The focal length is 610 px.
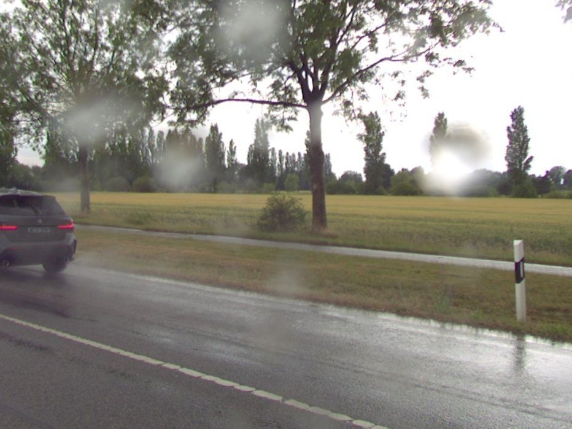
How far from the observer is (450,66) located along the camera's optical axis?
73.2 feet

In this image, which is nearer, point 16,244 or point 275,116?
point 16,244

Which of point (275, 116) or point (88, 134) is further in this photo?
point (88, 134)

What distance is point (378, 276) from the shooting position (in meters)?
11.3

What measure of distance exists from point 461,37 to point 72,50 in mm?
16703

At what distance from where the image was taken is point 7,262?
27.4ft

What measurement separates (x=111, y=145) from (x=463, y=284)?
2203 cm

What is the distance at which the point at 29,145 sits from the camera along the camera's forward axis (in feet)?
98.7

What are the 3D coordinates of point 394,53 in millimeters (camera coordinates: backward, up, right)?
(-20273, 5162, 3539)

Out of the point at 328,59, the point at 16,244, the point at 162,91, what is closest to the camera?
the point at 16,244

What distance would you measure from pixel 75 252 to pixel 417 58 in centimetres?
1697

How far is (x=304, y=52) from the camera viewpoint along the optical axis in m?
14.0

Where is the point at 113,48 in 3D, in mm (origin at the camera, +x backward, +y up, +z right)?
(-26175, 7157, -7653)

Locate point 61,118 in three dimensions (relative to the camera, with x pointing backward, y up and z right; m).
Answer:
(-29.52, 4.65, -11.21)

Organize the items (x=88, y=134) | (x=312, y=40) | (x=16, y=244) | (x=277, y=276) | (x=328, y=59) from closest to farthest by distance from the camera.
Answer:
(x=16, y=244) < (x=277, y=276) < (x=312, y=40) < (x=328, y=59) < (x=88, y=134)

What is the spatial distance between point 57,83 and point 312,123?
54.4ft

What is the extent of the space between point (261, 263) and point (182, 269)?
5.76 ft

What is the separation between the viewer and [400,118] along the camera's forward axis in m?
22.4

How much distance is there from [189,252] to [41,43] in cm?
2046

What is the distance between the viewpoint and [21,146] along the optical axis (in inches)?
1117

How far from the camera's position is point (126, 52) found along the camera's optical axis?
27.7m

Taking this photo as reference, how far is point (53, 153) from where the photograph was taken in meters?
30.0

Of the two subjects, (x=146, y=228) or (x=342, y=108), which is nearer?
(x=342, y=108)
